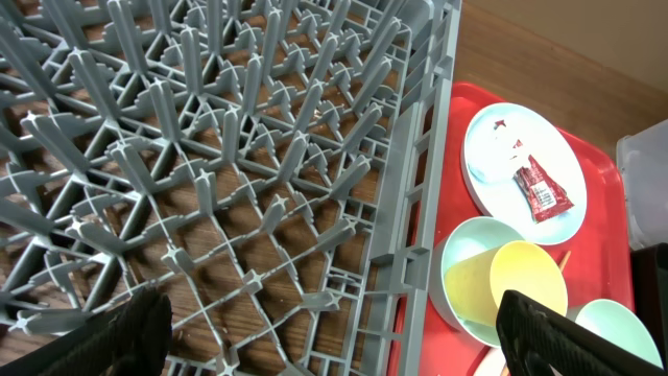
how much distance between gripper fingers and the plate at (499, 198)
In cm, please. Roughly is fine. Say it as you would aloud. thirty-six centimetres
